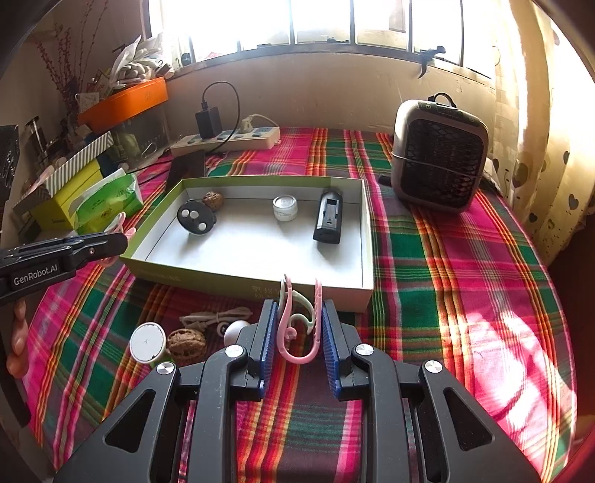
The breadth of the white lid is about 27 mm.
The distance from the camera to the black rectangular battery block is 222 mm.
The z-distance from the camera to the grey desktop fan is 201 mm.
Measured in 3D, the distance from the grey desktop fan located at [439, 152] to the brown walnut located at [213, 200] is 269 mm.
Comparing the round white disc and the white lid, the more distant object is the white lid.
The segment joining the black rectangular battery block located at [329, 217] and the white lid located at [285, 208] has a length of 50 mm.
